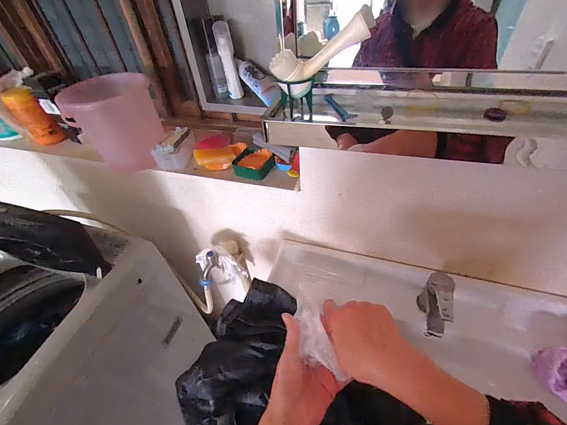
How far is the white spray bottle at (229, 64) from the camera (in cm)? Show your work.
Opposite edges: (218, 20), (238, 99)
Physical size: about 16.0 cm
Apparent size = sqrt((238 - 218)^2 + (99 - 20)^2) = 81 px
Focal length: about 260 px
Distance from the camera = focal length * physical size / apparent size = 260 * 16.0 / 81 = 51.4 cm
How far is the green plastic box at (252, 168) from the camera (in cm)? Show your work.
Opposite edges: (232, 163), (275, 163)
Physical size: about 10.2 cm
Apparent size = 275 - 232 = 43 px
Distance from the camera = focal length * physical size / apparent size = 260 * 10.2 / 43 = 61.7 cm
